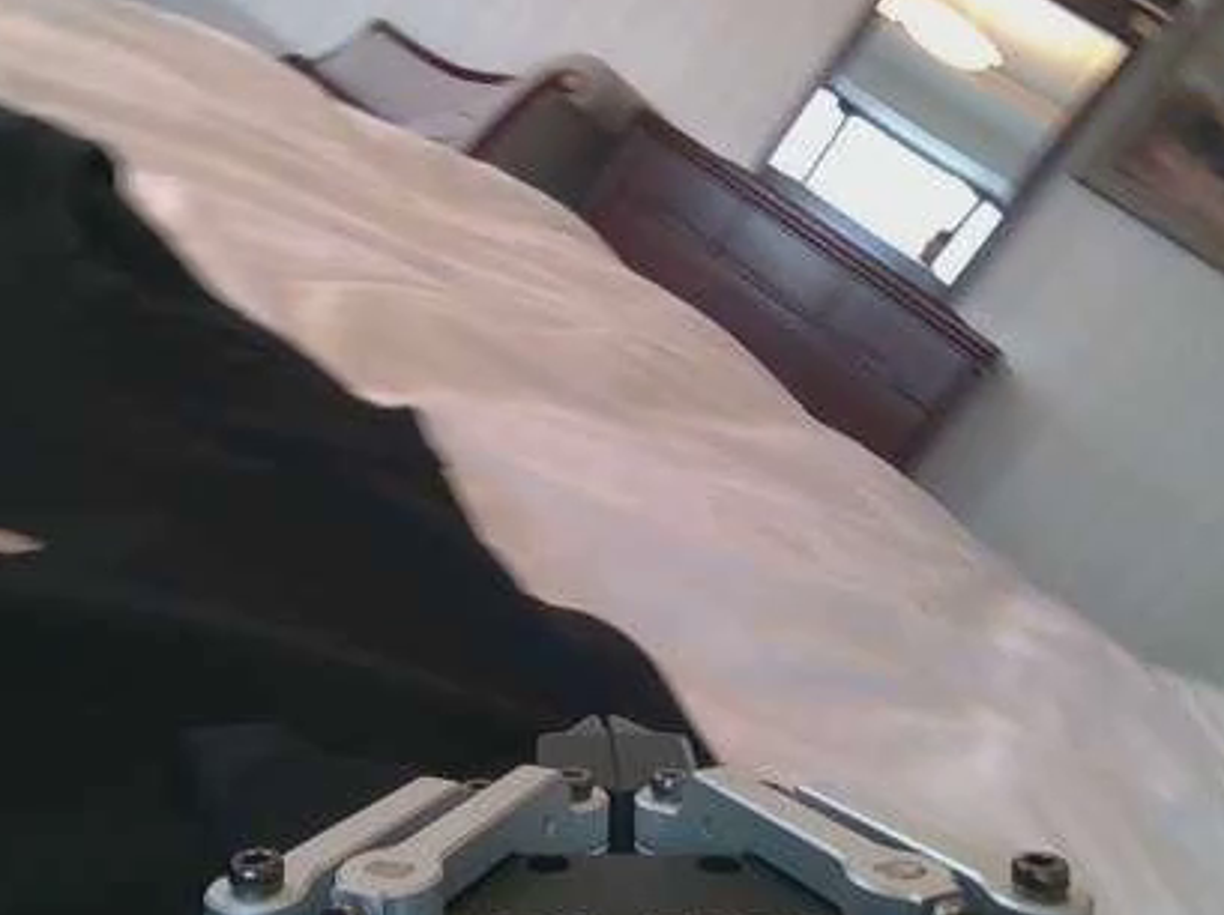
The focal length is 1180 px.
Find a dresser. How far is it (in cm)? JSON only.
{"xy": [866, 348], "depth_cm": 286.7}
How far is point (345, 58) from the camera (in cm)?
376.1
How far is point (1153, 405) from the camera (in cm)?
304.3
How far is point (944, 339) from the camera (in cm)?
280.2
